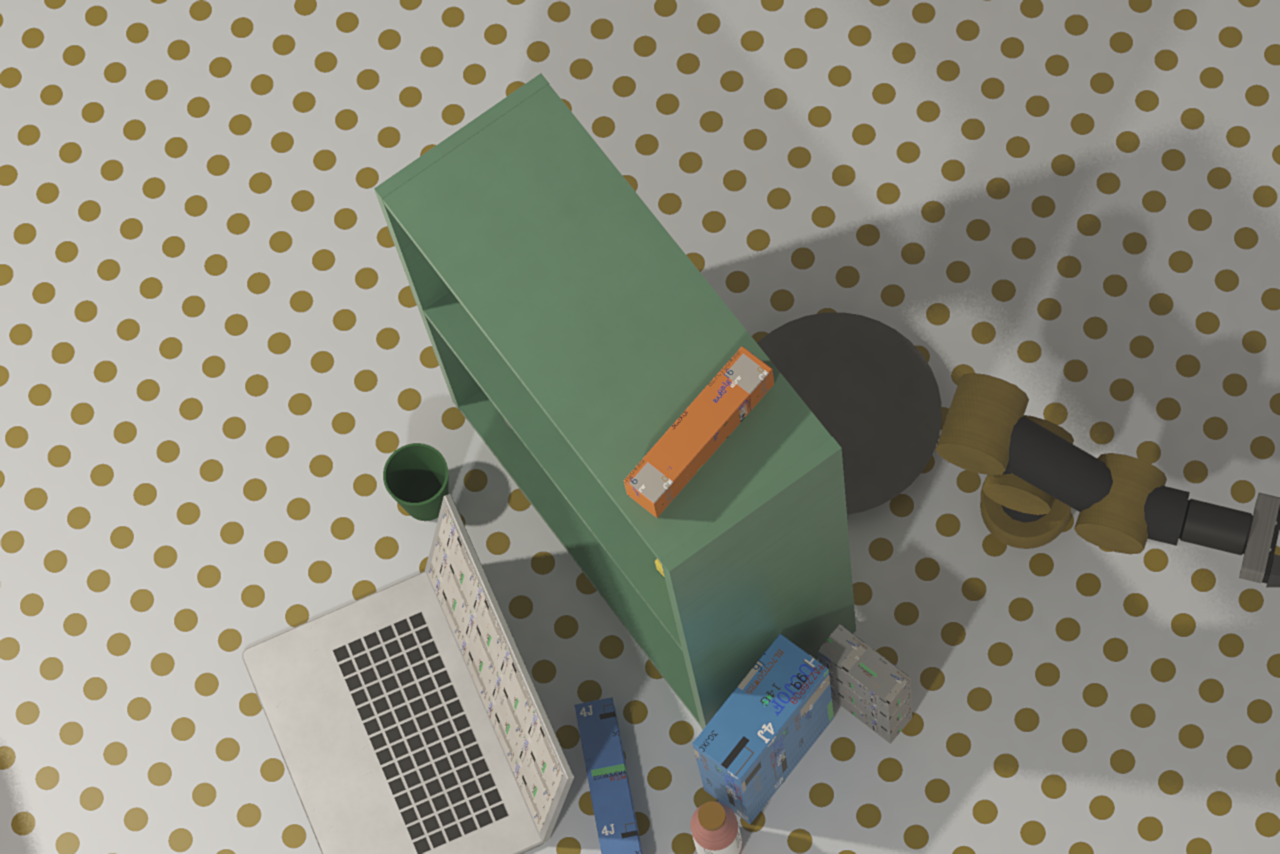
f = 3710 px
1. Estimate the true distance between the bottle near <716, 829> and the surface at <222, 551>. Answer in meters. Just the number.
0.71
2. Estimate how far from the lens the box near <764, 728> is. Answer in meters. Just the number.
3.98
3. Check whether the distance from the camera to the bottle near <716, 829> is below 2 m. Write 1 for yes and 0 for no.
0
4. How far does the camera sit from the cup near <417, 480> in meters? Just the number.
4.32
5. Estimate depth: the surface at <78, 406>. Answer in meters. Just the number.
4.40
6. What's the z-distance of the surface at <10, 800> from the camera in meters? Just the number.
4.24
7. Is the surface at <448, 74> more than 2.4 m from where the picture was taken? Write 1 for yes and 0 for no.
1
